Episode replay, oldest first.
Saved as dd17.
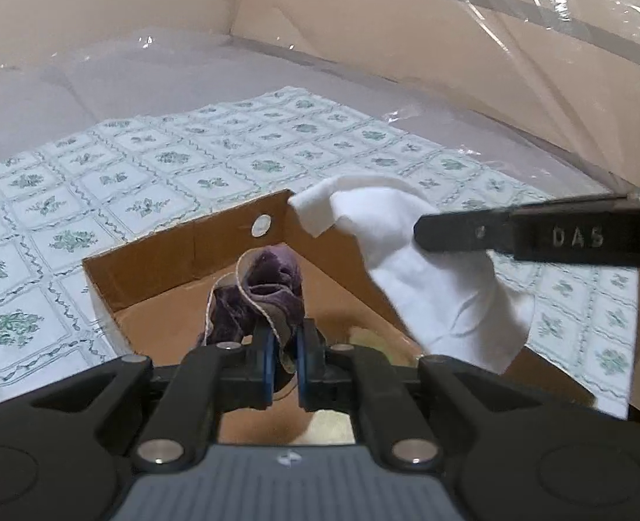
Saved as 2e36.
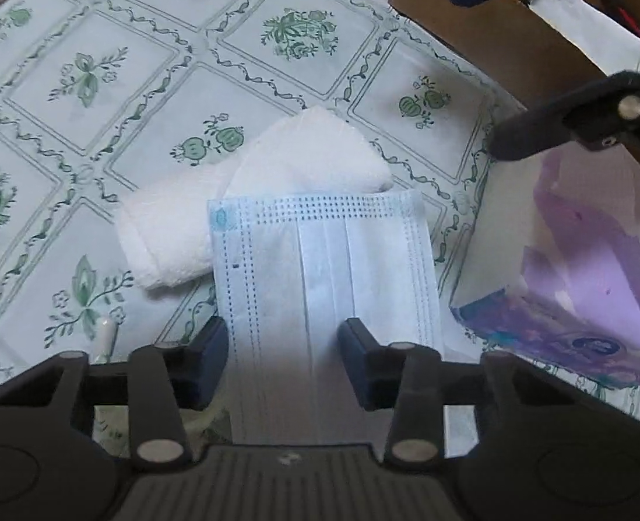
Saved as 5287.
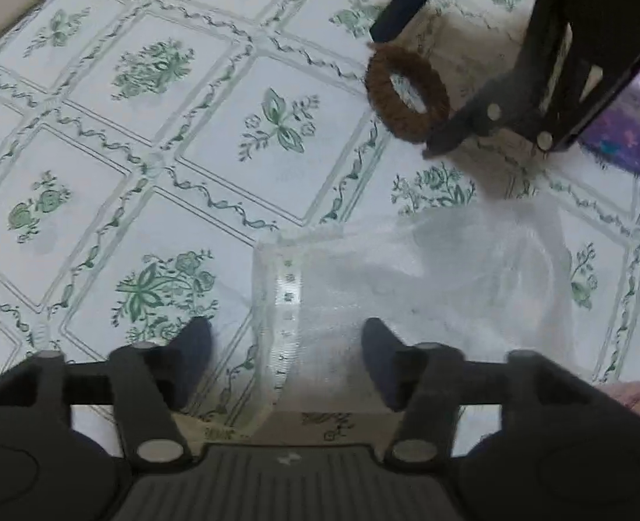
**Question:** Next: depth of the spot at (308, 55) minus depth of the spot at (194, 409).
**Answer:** 5.7 cm.

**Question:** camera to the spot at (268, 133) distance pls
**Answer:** 20.7 cm.

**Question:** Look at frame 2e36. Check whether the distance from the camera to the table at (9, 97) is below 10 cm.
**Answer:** No.

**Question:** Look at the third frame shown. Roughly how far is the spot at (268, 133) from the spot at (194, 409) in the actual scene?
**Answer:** 13.3 cm.

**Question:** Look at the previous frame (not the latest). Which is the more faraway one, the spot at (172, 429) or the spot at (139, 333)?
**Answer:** The spot at (139, 333).

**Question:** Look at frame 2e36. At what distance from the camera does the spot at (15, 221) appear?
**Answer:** 17.3 cm.

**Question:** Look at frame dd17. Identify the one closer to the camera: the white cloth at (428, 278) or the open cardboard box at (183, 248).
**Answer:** The white cloth.

